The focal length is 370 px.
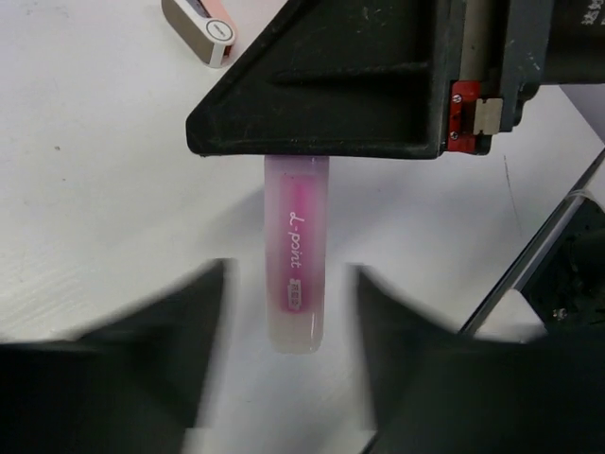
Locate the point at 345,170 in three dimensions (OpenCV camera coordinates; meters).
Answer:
(0.037, -0.052, 0.322)

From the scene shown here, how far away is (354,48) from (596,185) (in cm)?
50.9

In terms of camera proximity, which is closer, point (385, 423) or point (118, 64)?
point (385, 423)

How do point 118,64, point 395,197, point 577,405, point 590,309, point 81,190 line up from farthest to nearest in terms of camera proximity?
point 590,309 → point 395,197 → point 118,64 → point 81,190 → point 577,405

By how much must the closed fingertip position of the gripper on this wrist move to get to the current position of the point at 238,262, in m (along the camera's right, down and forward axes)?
(-0.038, 0.005, 0.107)

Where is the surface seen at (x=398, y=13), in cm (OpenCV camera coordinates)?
(2.7, -6.1, 10.4)

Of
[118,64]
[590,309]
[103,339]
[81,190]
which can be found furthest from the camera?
[590,309]

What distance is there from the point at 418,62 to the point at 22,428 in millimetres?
111

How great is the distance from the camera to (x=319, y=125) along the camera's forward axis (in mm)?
114

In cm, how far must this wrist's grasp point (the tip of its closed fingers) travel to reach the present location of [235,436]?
13.2

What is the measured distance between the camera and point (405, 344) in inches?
2.74

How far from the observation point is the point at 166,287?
0.233 m

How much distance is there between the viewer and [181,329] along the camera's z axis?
0.087 m

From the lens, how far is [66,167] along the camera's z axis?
233 mm

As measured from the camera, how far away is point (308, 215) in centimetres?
13.2

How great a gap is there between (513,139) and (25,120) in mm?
477

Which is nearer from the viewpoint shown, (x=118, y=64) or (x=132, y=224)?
(x=132, y=224)

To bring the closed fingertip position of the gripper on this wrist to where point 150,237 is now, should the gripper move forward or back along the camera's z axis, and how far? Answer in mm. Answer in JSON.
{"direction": "forward", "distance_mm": 90}

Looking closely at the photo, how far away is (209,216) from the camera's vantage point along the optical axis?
260 millimetres

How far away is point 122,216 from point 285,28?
177 millimetres

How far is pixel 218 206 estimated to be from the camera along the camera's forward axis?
0.265 metres

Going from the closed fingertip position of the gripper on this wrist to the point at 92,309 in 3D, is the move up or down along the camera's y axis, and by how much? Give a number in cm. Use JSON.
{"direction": "down", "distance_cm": 2.9}

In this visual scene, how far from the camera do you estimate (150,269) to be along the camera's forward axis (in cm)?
23.3

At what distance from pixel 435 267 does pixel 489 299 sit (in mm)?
64

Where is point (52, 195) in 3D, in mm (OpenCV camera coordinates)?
(-153, -22, 225)

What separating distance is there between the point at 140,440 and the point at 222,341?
0.548 ft

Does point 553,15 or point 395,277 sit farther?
point 395,277
